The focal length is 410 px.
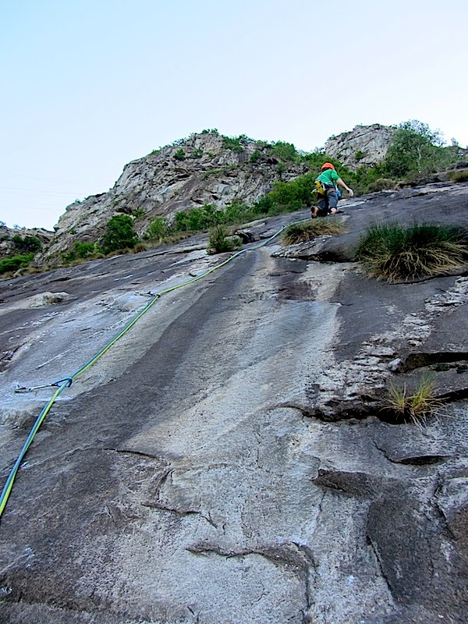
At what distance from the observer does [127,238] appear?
84.7 feet

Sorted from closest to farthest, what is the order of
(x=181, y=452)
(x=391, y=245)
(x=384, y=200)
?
(x=181, y=452) → (x=391, y=245) → (x=384, y=200)

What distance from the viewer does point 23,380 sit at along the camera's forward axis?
438cm

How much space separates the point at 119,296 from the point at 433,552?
6019mm

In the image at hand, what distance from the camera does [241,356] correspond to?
404cm

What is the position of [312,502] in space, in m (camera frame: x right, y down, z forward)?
(0.43, 1.05, 2.28)

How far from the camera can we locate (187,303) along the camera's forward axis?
5.75m

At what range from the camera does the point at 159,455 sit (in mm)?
2832

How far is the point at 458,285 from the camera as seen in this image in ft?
14.6

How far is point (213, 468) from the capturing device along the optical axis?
264cm

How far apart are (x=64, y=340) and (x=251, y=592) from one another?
422cm

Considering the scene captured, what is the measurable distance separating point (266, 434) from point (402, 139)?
31.1 meters

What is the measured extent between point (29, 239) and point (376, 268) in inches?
2281

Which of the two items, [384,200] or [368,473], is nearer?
[368,473]

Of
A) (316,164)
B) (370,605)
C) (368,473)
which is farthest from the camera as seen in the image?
(316,164)

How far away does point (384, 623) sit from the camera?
5.40ft

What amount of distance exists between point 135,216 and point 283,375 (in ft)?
156

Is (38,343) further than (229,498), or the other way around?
(38,343)

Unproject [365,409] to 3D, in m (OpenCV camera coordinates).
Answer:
(0.92, 0.68, 2.89)

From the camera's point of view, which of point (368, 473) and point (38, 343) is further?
point (38, 343)

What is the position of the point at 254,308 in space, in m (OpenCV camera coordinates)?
(0.26, -0.04, 5.21)

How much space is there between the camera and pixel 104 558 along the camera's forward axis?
2.14 m

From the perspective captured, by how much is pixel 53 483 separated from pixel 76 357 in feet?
7.10
